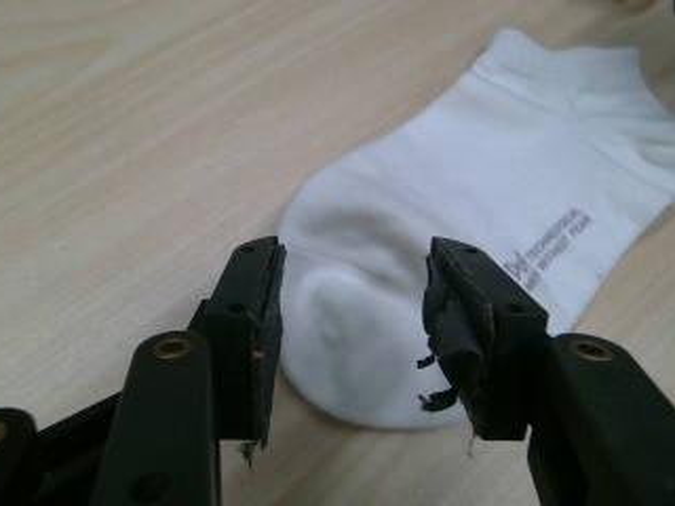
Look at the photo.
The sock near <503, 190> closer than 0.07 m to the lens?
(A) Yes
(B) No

B

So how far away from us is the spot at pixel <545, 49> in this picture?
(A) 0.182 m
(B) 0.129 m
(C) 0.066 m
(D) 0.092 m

A

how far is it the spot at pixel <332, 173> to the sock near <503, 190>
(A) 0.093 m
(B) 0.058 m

B

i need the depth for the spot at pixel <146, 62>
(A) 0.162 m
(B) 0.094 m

A

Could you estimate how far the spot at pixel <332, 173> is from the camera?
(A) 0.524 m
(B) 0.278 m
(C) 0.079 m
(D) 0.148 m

D

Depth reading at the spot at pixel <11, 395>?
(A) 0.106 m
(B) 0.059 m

A

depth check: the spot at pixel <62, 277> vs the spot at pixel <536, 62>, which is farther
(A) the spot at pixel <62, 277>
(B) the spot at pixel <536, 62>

B

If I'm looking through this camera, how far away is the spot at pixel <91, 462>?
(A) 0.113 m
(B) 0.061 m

B

